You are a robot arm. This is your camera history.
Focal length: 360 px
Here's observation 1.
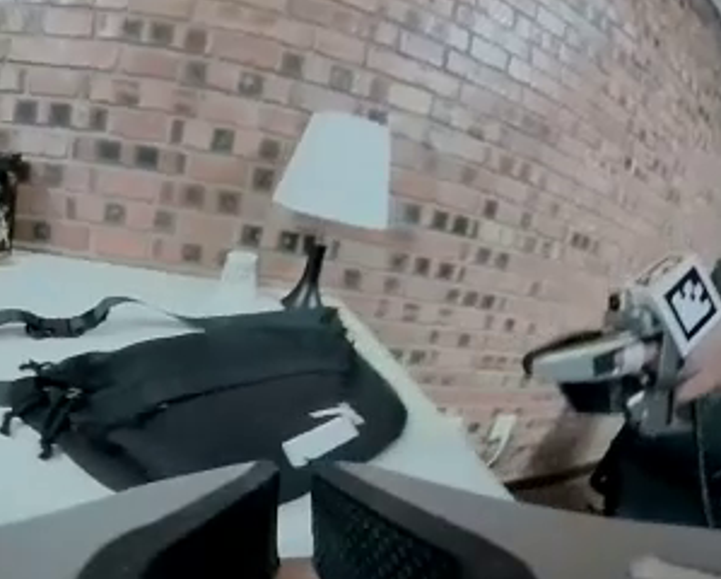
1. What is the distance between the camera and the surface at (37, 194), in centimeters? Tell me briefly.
Looks like 54.0 centimetres.
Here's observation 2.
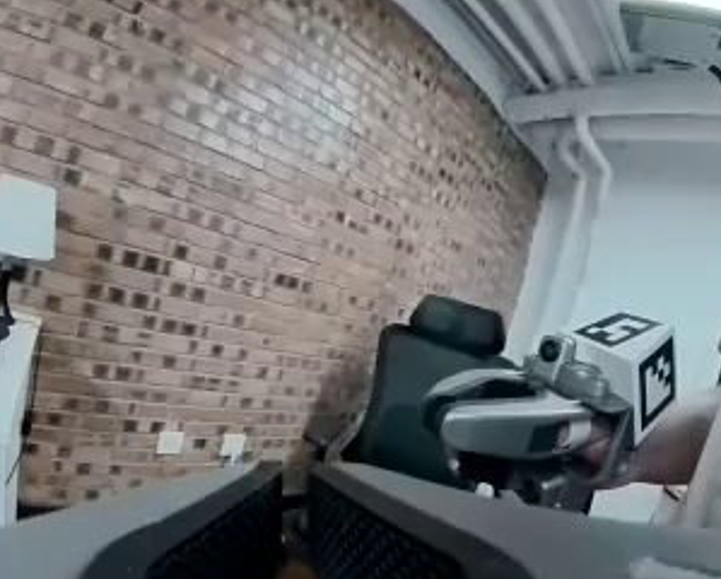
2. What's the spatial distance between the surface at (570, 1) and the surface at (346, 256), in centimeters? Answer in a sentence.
The distance is about 176.4 centimetres.
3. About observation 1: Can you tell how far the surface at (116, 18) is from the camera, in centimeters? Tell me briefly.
About 49.7 centimetres from the camera.
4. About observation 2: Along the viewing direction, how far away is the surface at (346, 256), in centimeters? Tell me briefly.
Looks like 149.8 centimetres.
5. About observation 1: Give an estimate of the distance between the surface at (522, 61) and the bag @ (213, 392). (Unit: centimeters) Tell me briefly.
About 104.4 centimetres.
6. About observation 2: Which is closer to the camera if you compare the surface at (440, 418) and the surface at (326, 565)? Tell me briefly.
The surface at (326, 565), it seems.
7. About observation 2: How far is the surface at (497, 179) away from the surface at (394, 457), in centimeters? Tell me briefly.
~176.4 centimetres
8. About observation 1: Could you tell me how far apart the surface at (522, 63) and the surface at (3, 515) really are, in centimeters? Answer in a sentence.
The distance is about 122.3 centimetres.
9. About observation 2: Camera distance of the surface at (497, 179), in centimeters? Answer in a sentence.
It's about 223.0 centimetres away.
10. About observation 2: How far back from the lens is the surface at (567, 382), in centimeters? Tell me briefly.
25.5 centimetres from the camera.
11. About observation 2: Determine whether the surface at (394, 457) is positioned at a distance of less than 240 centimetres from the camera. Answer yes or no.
yes
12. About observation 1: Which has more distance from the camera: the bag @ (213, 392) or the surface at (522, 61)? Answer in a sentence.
I think the surface at (522, 61).
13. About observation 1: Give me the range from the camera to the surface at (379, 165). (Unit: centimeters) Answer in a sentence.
I'd estimate 62.2 centimetres.
